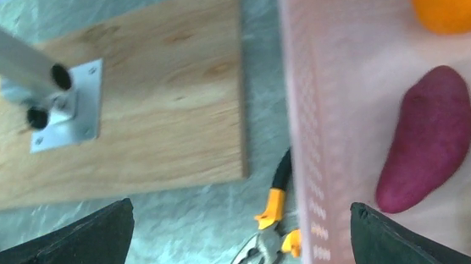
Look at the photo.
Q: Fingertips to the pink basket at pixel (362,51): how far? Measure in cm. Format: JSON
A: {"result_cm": 23.6}
